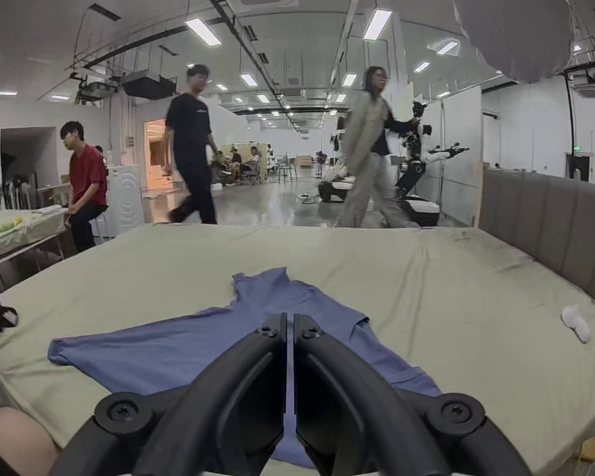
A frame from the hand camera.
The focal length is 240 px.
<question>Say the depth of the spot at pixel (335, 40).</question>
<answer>Around 19.7 feet</answer>
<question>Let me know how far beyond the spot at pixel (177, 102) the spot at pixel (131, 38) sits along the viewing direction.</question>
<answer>Around 7.7 feet</answer>
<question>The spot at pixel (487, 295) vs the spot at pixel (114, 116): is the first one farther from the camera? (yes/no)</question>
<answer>No</answer>
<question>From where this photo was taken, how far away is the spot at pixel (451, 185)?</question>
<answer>Around 9.4 feet</answer>
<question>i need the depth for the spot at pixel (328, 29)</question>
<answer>Around 17.8 feet</answer>
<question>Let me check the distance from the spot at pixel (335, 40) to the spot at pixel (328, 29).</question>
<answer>Around 2.2 feet</answer>
